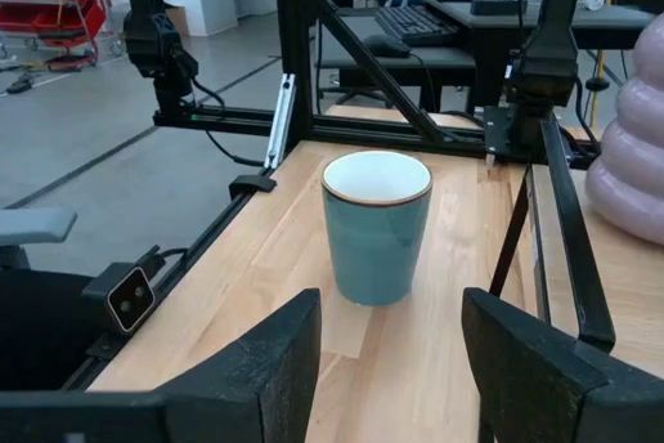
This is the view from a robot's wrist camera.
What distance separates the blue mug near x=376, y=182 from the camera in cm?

Approximately 34.1 centimetres

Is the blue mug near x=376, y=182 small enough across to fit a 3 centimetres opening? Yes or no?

No

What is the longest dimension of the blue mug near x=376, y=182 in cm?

Approximately 14.0 centimetres

